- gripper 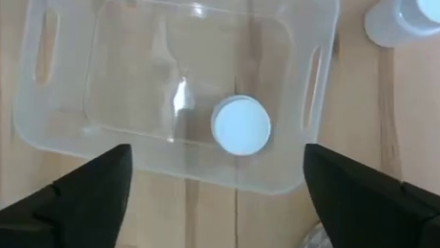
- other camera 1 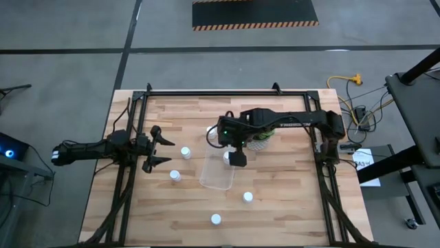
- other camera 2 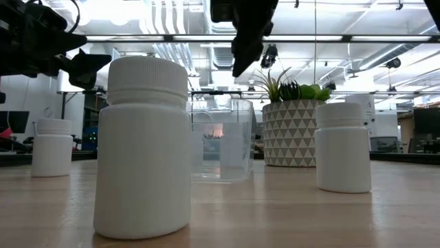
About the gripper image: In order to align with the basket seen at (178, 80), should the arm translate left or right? left
